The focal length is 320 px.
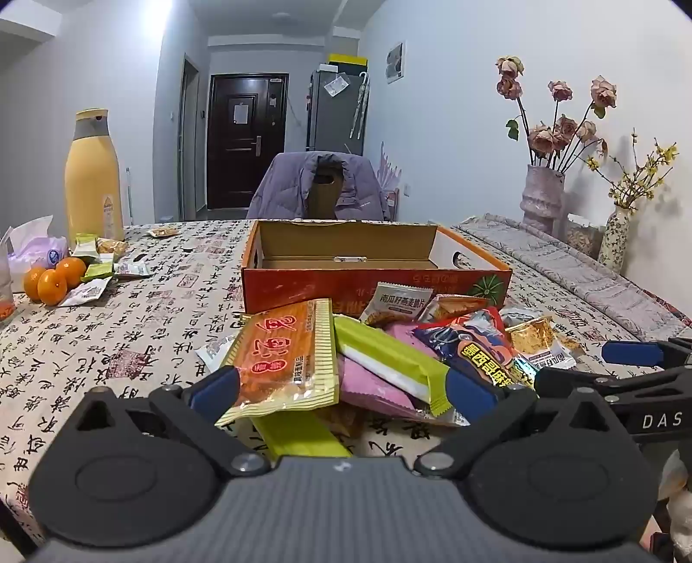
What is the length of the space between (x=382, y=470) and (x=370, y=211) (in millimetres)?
1406

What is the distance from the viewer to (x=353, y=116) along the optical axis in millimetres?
2951

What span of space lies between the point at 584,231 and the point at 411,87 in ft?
5.695

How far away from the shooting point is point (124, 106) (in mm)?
1992

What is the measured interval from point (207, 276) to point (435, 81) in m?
1.815

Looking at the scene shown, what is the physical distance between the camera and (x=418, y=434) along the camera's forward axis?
223mm

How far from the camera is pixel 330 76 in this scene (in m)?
2.730

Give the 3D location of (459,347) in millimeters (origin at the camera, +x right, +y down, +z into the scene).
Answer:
(99, 49, 261)

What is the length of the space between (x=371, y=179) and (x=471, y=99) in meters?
0.662

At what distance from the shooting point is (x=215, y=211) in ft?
14.188

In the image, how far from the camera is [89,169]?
47.5 centimetres

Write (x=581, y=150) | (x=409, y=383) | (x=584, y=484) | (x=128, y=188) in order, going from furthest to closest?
1. (x=128, y=188)
2. (x=581, y=150)
3. (x=409, y=383)
4. (x=584, y=484)

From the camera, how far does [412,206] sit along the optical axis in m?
2.048

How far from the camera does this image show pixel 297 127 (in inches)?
174.01

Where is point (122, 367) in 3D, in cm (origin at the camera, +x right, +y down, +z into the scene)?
(-21.0, 7.4, 24.9)

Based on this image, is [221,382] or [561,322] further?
[561,322]

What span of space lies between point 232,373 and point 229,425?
0.124m

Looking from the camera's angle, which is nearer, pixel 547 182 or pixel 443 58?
pixel 547 182

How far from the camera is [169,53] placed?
6.887 ft

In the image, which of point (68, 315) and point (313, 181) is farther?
point (313, 181)

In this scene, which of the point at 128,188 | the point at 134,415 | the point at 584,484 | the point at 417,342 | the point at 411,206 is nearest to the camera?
the point at 584,484

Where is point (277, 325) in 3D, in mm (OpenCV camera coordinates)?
(-57, 31, 273)

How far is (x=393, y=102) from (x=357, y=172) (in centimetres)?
134.7
